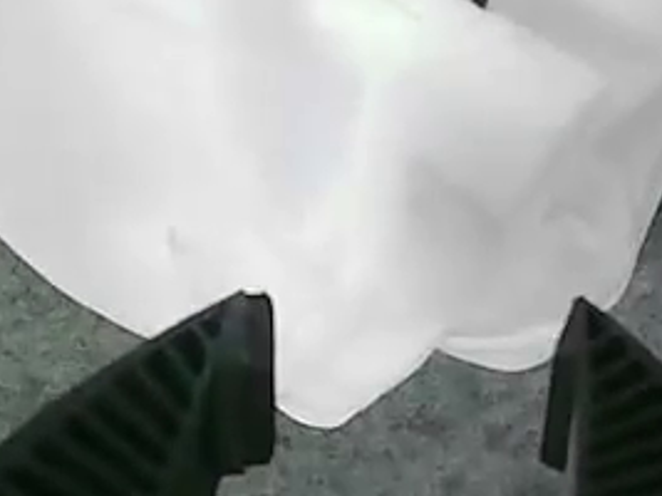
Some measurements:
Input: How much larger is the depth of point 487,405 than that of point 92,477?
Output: ~13.5 cm
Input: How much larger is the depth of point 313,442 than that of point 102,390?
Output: ~13.0 cm
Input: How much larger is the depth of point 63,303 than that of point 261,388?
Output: ~10.3 cm
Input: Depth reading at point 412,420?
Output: ~23.9 cm
